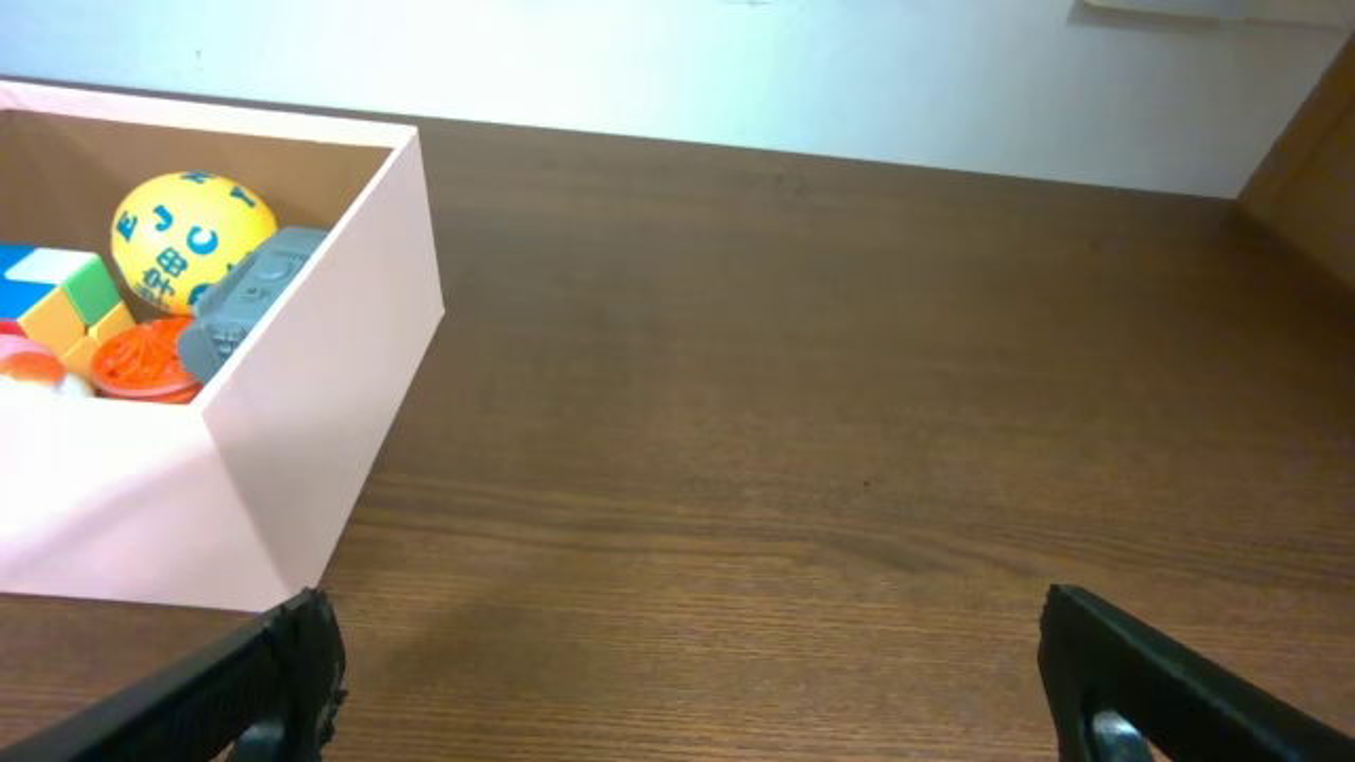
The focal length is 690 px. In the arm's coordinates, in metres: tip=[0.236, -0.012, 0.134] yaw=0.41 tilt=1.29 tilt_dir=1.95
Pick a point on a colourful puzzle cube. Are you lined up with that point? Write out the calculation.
Colourful puzzle cube: at (64, 307)
Going straight down, the gripper lands: below the image
Gap right in the image ≈ -0.247 m
Gap up in the image ≈ 0.182 m
Image right, in the arm's axes = (cos(yaw), sin(yaw)) = (cos(0.41), sin(0.41)) = (0.917, 0.399)
Image up, in the arm's axes = (-sin(yaw), cos(yaw)) = (-0.399, 0.917)
Move = gap right * image right + gap up * image up = -0.247 * (0.917, 0.399) + 0.182 * (-0.399, 0.917) = (-0.299, 0.068) m
Target = tip + move = (0.236, -0.012) + (-0.299, 0.068) = (-0.063, 0.056) m
Length of the move = sqrt((-0.299)^2 + 0.068^2) = 0.307 m
Lined up (within 0.02 m)? 0.307 >= 0.02, so no
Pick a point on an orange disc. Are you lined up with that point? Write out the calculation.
Orange disc: at (138, 371)
Going straight down, the gripper lands: below the image
Gap right in the image ≈ -0.214 m
Gap up in the image ≈ 0.166 m
Image right, in the arm's axes = (cos(yaw), sin(yaw)) = (cos(0.41), sin(0.41)) = (0.917, 0.399)
Image up, in the arm's axes = (-sin(yaw), cos(yaw)) = (-0.399, 0.917)
Move = gap right * image right + gap up * image up = -0.214 * (0.917, 0.399) + 0.166 * (-0.399, 0.917) = (-0.262, 0.067) m
Target = tip + move = (0.236, -0.012) + (-0.262, 0.067) = (-0.026, 0.055) m
Length of the move = sqrt((-0.262)^2 + 0.067^2) = 0.270 m
Lined up (within 0.02 m)? 0.270 >= 0.02, so no
